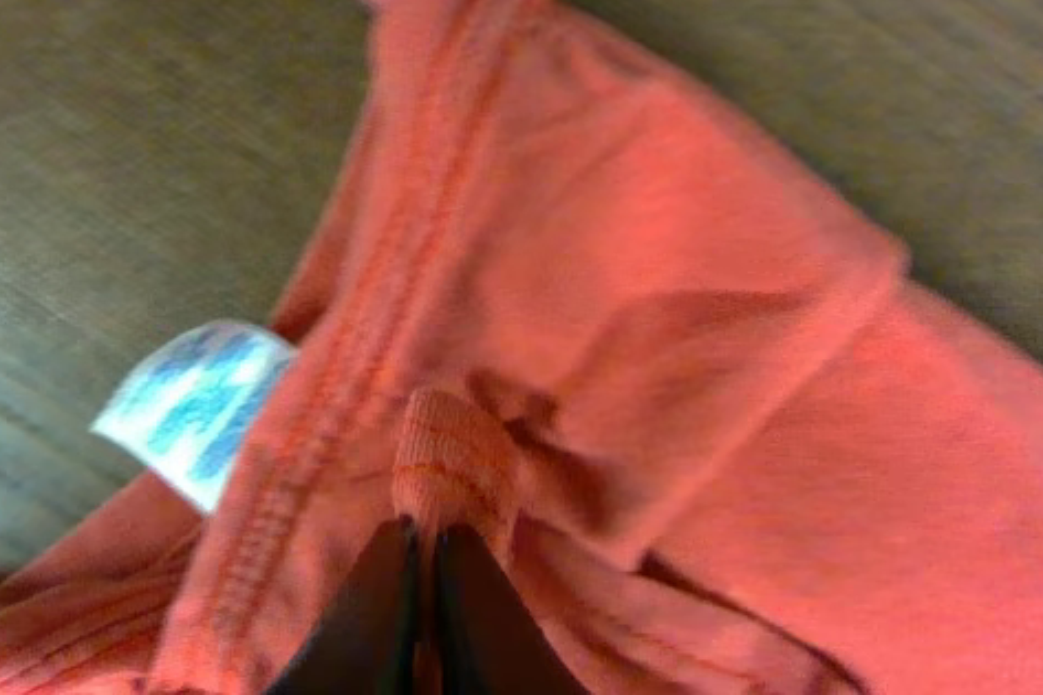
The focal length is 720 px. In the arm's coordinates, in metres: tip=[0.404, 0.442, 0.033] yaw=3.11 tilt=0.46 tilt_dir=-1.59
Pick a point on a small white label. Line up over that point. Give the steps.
Small white label: at (177, 415)
Going straight down, the gripper lands at: (425, 491)
Error right in the picture ≈ -0.044 m
Error up in the picture ≈ 0.016 m
Picture right, in the arm's axes = (cos(yaw), sin(yaw)) = (cos(3.11), sin(3.11)) = (-1.000, 0.032)
Picture up, in the arm's axes = (-sin(yaw), cos(yaw)) = (-0.032, -1.000)
Move = error right * picture right + error up * picture up = -0.044 * (-1.000, 0.032) + 0.016 * (-0.032, -1.000) = (0.043, -0.017) m
New position = tip + move = (0.404, 0.442) + (0.043, -0.017) = (0.447, 0.425) m
Distance to move = sqrt(0.043^2 + (-0.017)^2) = 0.046 m
Lined up before moving (within 0.02 m)? 0.046 >= 0.02, so no
